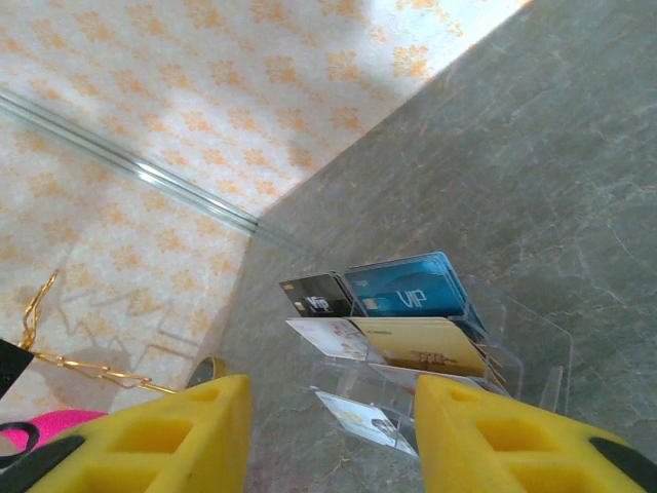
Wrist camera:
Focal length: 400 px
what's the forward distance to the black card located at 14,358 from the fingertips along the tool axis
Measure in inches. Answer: 4.0 inches
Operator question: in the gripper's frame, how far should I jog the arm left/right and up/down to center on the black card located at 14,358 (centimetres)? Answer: 17.5 centimetres left, 8.1 centimetres down
